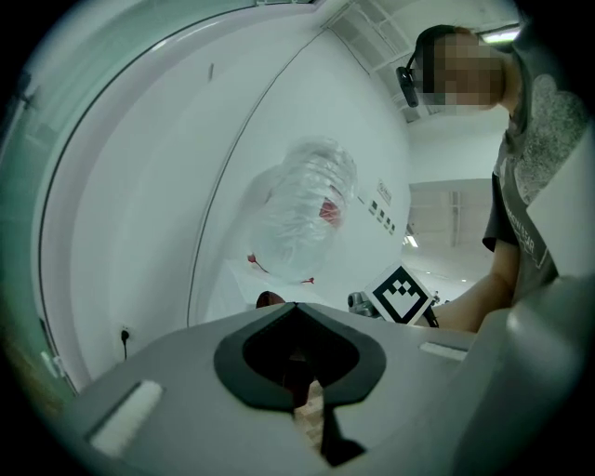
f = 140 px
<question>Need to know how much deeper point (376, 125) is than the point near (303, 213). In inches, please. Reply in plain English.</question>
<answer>About 23.3 in.</answer>
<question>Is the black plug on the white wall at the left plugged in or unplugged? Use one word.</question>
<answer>Plugged</answer>
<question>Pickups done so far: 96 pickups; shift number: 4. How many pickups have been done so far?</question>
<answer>So far, 96 pickups have been done.</answer>
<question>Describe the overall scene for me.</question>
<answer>A wide, round-edged view shows a bright room with white walls and a see-through plastic object with red parts in the middle. A person in a dark short-sleeved top, with their face blurred, is on the right near a black and white square marker. Grey gripper parts fill the bottom of the view.</answer>
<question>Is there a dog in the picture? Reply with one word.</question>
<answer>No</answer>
